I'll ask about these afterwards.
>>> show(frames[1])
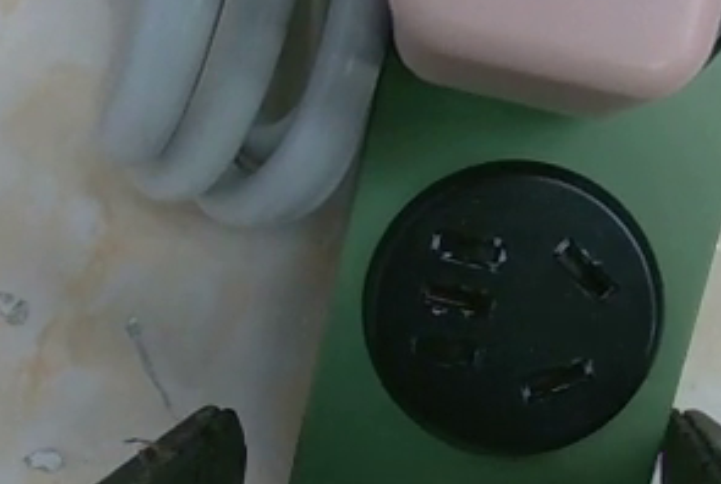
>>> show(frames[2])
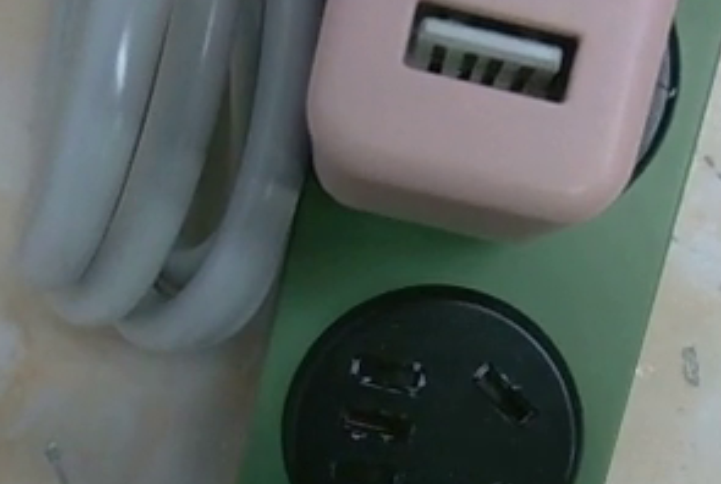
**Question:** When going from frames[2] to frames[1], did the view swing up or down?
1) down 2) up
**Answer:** 1)

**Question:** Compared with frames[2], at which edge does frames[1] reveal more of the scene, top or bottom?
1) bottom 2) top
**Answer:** 1)

